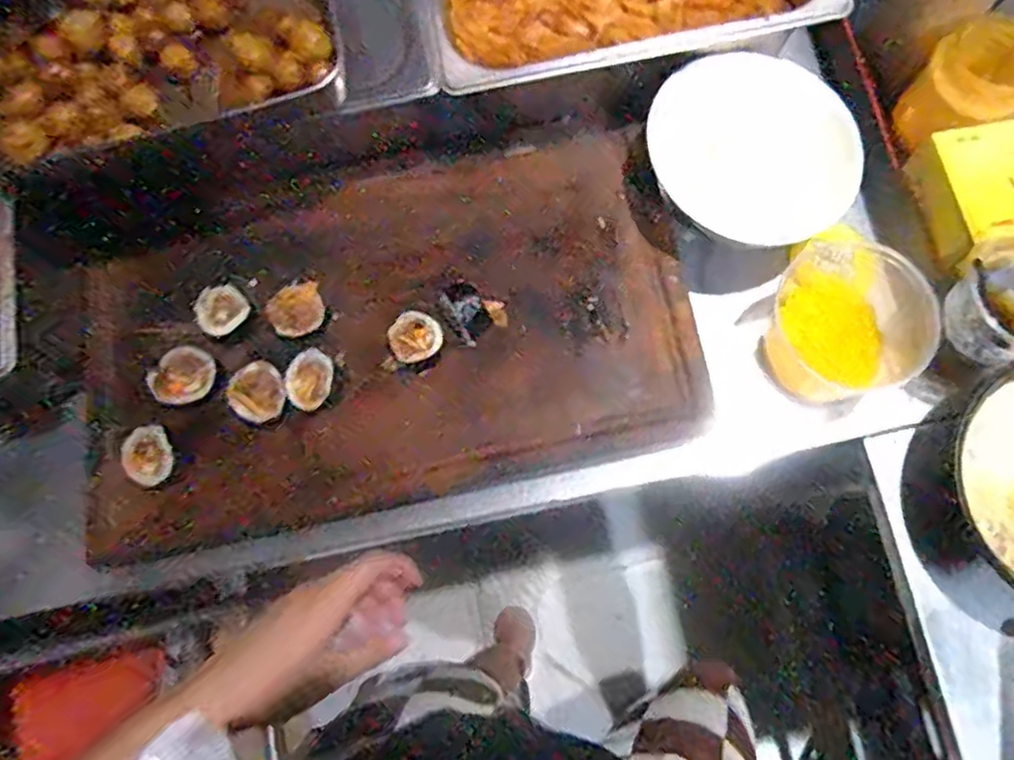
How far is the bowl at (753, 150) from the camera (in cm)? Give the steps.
Edges: (647, 150), (863, 150)
True span ≈ 17.9 cm
Span in the image = 863 − 647 = 216 px
Focal length ≈ 690 px
Distance from the camera = focal length × true span ÷ span in the image = 690 × 17.9 ÷ 216 = 57.2 cm
